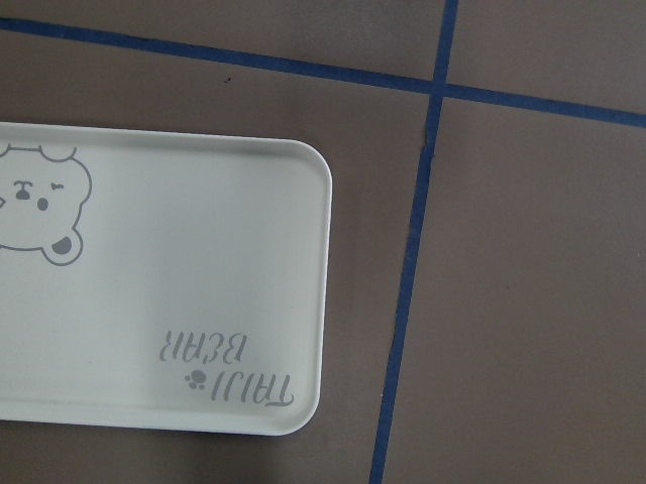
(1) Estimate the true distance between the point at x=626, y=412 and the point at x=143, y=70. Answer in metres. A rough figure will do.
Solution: 0.46
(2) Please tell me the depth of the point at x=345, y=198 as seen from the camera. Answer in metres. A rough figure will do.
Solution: 0.36
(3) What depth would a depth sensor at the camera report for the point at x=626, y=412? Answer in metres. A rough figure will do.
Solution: 0.37
